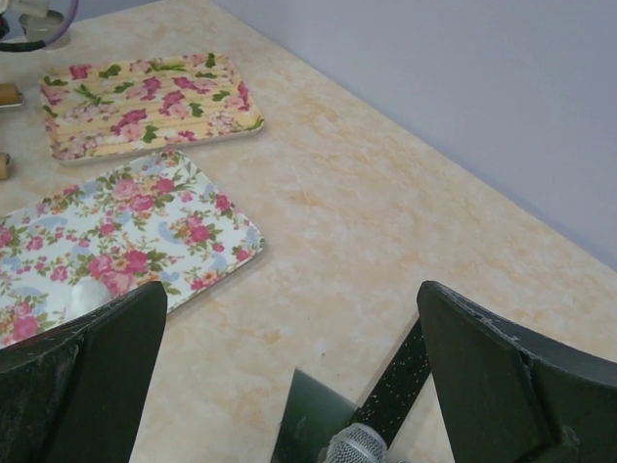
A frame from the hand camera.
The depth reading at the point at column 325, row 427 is 16 in.
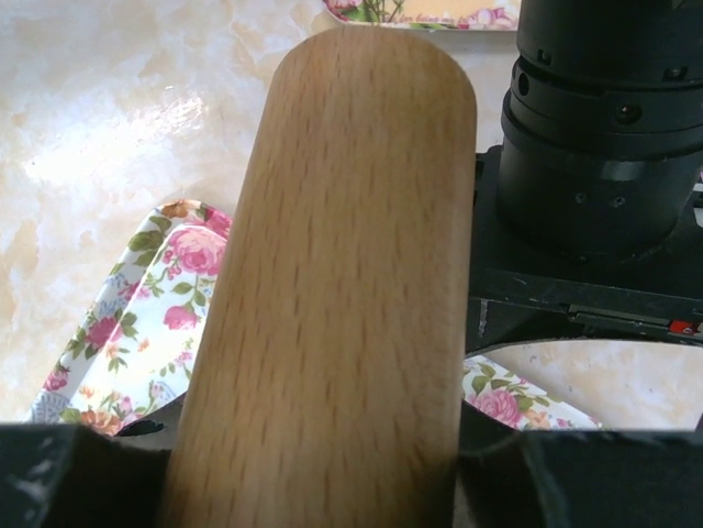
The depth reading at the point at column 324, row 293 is 3 in.
